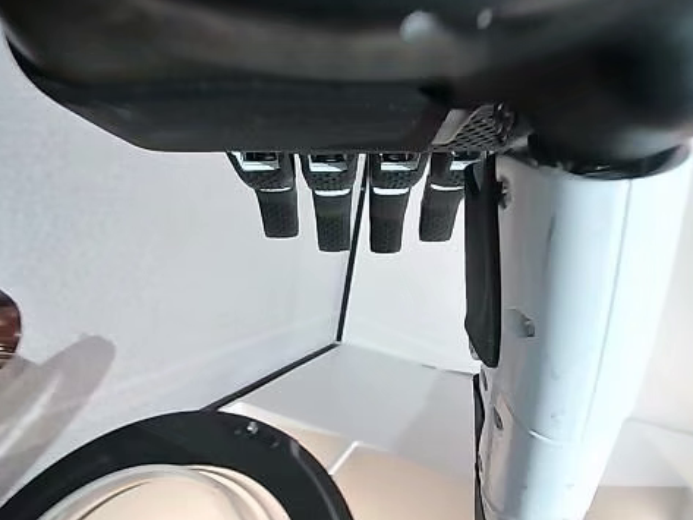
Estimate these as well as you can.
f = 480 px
From the camera's point of view, which is nearer: the surface at (191, 369) or the surface at (432, 366)?
The surface at (191, 369)
What distance separates the surface at (434, 289) from the camera?
Approx. 5.7 feet
How far does the surface at (12, 270) lie from the point of view of this shot?
Approx. 2.3 feet
What depth would a depth sensor at the camera report for the surface at (139, 242)?
Approx. 2.9 feet
